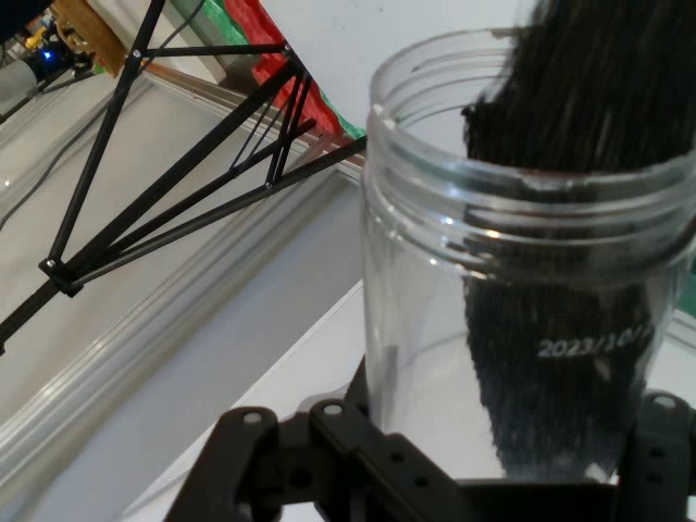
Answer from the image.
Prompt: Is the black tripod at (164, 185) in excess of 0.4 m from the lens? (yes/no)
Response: Yes.

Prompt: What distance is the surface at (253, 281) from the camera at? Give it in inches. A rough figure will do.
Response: Approx. 43 in.

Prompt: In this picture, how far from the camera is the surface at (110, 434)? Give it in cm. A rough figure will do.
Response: Approx. 102 cm.

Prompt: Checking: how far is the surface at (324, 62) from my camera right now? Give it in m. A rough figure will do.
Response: Approx. 0.72 m.

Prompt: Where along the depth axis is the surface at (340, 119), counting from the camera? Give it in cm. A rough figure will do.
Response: Approx. 102 cm.

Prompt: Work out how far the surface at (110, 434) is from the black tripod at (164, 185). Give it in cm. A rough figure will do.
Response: Approx. 41 cm.

